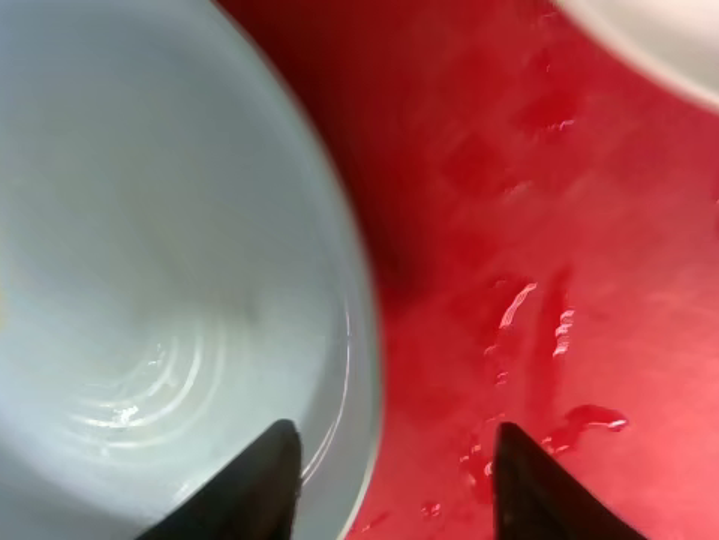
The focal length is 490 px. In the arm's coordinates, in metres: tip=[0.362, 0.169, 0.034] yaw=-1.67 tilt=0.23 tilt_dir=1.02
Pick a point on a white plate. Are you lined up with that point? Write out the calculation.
White plate: pixel (168, 257)
Spot straight below the gripper: (422, 350)
Offset right in the picture ≈ -0.068 m
Offset up in the picture ≈ 0.024 m
Picture right, in the arm's axes = (cos(yaw), sin(yaw)) = (cos(-1.67), sin(-1.67)) = (-0.099, -0.995)
Picture up, in the arm's axes = (-sin(yaw), cos(yaw)) = (0.995, -0.099)
Move = offset right × picture right + offset up × picture up = -0.068 × (-0.099, -0.995) + 0.024 × (0.995, -0.099) = (0.031, 0.065) m
Goal = tip + move = (0.362, 0.169) + (0.031, 0.065) = (0.393, 0.234) m
Length of the move = √(0.031² + 0.065²) = 0.072 m
Lined up (within 0.02 m)? 0.072 ≥ 0.02, so no
